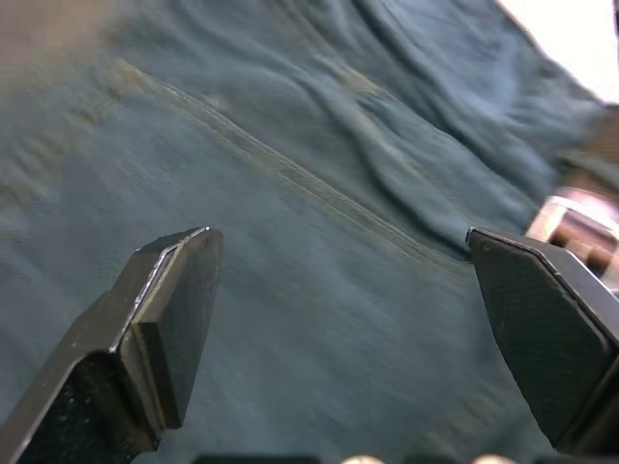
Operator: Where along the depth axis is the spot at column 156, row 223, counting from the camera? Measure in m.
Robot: 0.152m
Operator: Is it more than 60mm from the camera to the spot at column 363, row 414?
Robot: yes
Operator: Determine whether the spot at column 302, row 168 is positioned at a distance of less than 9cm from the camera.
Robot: no
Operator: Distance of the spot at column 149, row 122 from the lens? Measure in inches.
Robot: 6.5in
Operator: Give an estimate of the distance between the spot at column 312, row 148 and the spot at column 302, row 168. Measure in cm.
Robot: 1.4cm
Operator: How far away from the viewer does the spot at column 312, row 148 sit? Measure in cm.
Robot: 19.2cm
